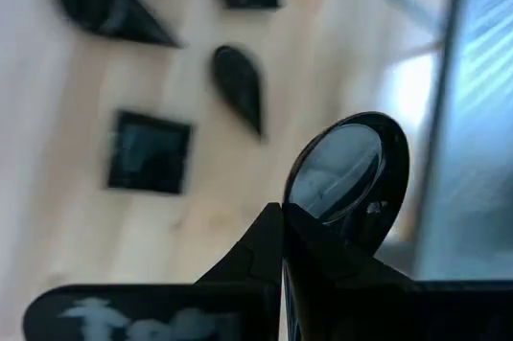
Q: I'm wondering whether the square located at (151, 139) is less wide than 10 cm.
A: Yes
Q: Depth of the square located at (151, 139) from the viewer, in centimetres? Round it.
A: 25 cm
